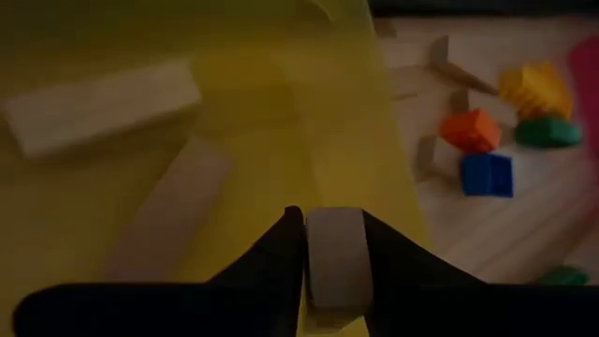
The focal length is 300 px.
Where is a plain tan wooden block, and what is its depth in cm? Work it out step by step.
Location: (173, 211)
Edge pixels: (144, 203), (193, 233)
Size in the image = sqrt((193 - 144)^2 + (233 - 203)^2) = 57 px
Physical size ≈ 2.5 cm
Depth = focal length * physical size / size in the image = 300 * 2.5 / 57 = 13.2 cm
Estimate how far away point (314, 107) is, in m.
0.186
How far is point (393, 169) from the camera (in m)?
0.143
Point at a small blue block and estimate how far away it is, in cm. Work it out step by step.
Location: (485, 169)
Edge pixels: (460, 175), (512, 175)
Size in the image = 512 - 460 = 52 px
Physical size ≈ 3.7 cm
Depth = focal length * physical size / size in the image = 300 * 3.7 / 52 = 21.3 cm
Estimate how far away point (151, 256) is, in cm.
12.9
